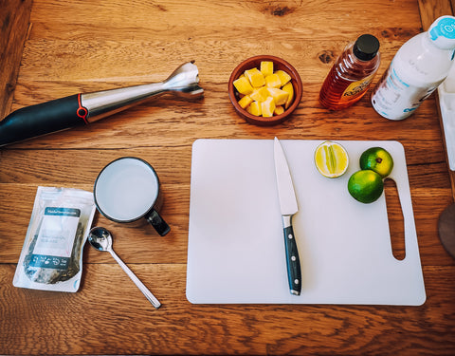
the metal spoon camera distance:
24.6 inches
distance from camera to the chef's knife:
24.6 inches
the tea bag in pouch camera range:
24.6 inches
the clear plastic bottle at (351, 73) / the terracotta bowl at (276, 66) distance:
4.7 inches
